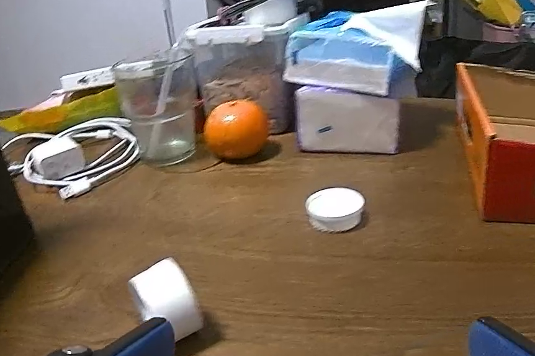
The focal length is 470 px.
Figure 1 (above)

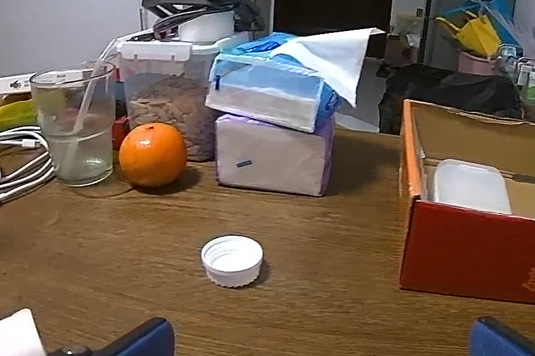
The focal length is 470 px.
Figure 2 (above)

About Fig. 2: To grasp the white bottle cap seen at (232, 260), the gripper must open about 1.6 in.
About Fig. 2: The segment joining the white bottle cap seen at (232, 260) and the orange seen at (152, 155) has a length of 5.8 in.
